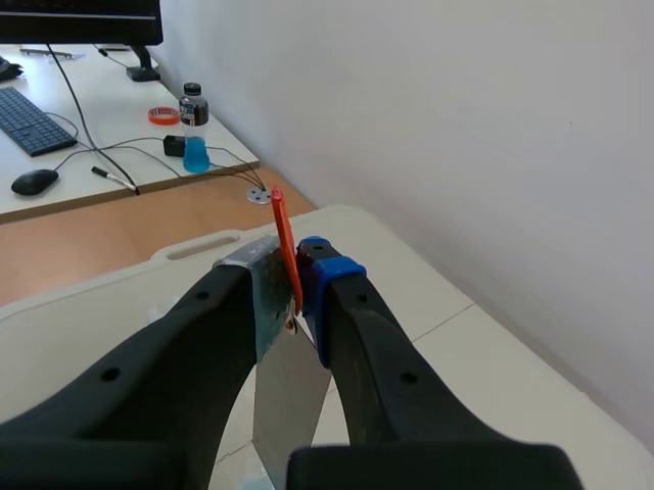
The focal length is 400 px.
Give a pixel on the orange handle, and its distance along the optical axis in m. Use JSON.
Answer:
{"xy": [287, 246], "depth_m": 0.116}

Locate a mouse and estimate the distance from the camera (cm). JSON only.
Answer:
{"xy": [36, 183], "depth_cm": 88.6}

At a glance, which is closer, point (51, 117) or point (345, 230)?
point (345, 230)

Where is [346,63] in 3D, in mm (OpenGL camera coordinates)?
(29, 362, -805)

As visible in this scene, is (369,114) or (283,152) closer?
(369,114)

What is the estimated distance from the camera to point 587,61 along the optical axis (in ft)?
1.614

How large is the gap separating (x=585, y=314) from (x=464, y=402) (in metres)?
0.279

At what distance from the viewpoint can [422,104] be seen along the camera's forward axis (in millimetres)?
699

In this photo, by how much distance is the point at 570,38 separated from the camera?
1.636ft

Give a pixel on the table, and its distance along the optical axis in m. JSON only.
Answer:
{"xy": [429, 338], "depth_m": 0.499}

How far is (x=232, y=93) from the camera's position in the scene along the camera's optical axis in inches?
47.32

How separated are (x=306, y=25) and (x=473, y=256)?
1.988 ft

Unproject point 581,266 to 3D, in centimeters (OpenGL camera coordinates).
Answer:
(35.8, -3.5, -56.7)

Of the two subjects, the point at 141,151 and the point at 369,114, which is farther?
the point at 141,151

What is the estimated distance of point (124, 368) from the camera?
65mm

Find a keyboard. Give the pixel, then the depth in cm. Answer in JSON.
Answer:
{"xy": [31, 116], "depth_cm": 109.7}

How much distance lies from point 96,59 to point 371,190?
51.97 inches

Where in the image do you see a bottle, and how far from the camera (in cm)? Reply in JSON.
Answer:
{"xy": [192, 127], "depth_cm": 98.5}

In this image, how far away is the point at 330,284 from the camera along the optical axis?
99mm

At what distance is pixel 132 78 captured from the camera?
1429 mm

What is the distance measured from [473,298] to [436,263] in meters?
0.095

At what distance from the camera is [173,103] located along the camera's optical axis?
52.69 inches
